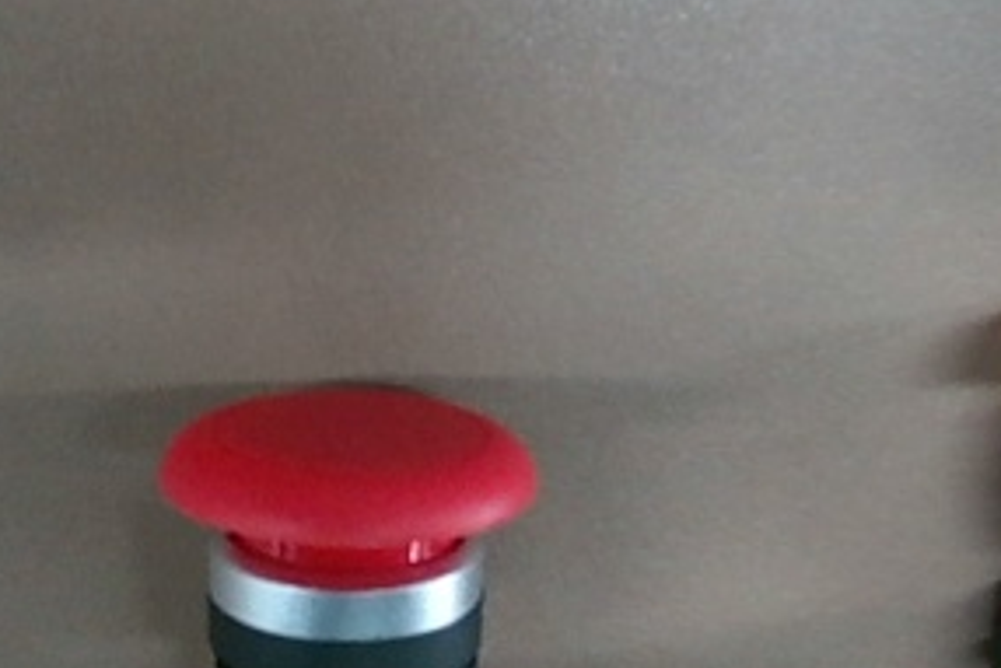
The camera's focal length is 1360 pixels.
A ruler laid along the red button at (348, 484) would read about 38 mm.
